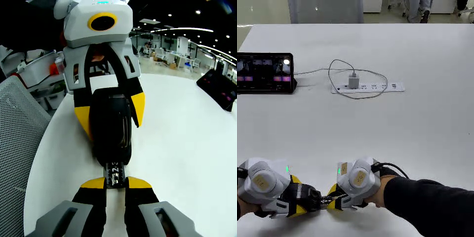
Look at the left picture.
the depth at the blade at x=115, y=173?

11.4 cm

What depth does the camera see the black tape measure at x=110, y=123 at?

11.2 cm

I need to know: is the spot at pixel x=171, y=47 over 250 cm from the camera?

yep

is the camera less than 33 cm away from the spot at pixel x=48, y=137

yep

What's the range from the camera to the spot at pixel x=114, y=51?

11.6 cm

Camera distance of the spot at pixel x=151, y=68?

268.5 cm

